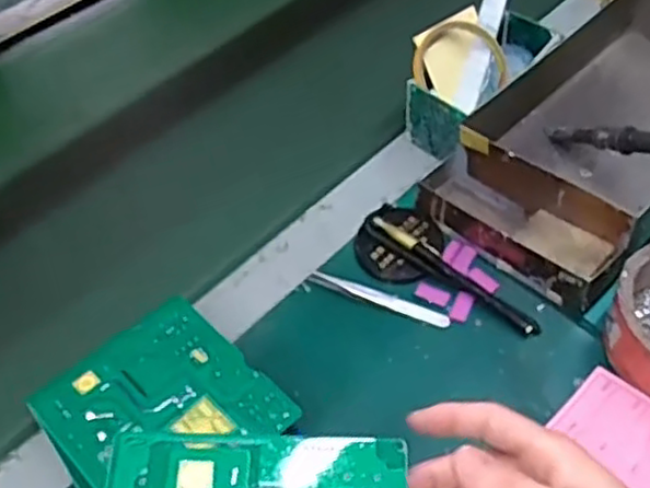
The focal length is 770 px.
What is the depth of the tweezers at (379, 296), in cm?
58.1
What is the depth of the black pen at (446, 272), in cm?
58.6
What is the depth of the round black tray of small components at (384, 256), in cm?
60.7
